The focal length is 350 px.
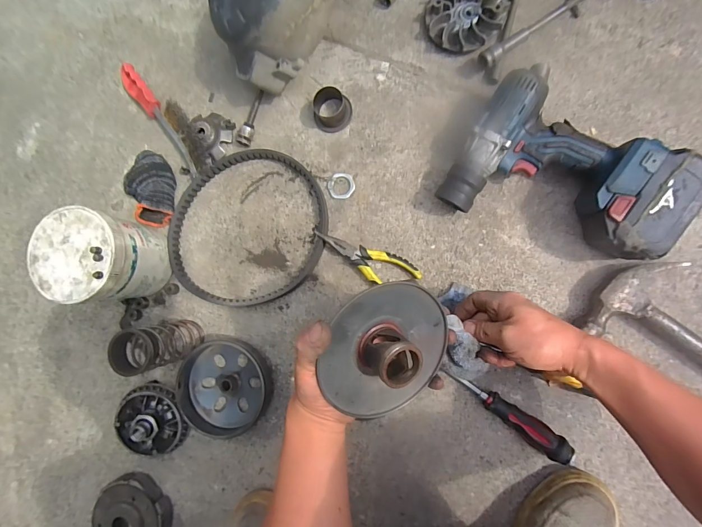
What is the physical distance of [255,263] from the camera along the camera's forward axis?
1.739 feet

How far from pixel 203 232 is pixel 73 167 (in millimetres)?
257

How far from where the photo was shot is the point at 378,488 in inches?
18.92

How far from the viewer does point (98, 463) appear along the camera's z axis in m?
0.53

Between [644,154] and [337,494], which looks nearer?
[337,494]

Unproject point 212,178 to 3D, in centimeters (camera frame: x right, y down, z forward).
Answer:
(-21.7, -13.3, 54.8)

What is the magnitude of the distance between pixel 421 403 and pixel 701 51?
586 millimetres

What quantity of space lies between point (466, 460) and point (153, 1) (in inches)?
33.81

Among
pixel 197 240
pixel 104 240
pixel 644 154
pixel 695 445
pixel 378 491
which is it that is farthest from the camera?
pixel 197 240

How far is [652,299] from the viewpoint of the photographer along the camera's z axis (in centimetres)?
44.4

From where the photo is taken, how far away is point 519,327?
1.177ft

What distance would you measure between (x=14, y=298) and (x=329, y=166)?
554 mm

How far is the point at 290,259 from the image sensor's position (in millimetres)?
523

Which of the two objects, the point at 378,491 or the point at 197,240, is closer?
the point at 378,491

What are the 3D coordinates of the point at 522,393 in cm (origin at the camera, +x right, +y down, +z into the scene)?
(22.8, 17.2, 46.3)

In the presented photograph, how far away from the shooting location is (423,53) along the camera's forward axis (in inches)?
19.99

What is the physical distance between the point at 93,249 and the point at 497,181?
0.52 meters

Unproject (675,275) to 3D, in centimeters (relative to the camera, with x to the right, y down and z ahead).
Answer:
(41.0, 1.5, 44.2)

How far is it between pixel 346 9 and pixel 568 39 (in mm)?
318

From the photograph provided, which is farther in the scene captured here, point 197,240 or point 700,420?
point 197,240

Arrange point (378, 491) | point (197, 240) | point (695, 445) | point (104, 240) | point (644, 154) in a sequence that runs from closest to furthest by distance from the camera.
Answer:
1. point (695, 445)
2. point (644, 154)
3. point (104, 240)
4. point (378, 491)
5. point (197, 240)

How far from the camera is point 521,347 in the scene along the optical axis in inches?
13.94

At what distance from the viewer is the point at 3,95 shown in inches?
23.78
